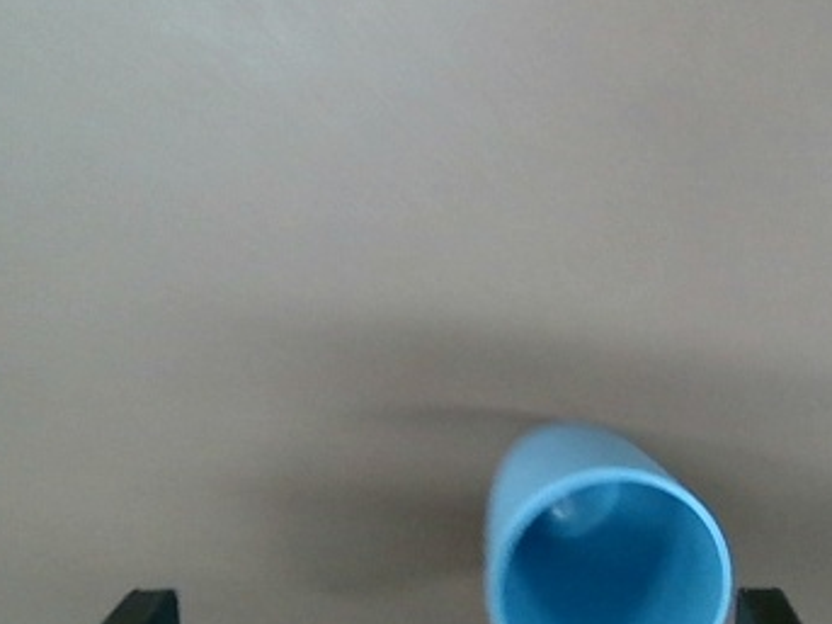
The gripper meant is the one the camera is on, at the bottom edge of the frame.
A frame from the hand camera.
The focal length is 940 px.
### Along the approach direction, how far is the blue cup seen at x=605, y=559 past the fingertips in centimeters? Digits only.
18.8

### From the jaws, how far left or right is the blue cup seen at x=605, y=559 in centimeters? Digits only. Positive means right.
4.3

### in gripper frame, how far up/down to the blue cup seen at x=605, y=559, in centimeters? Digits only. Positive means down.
7.1

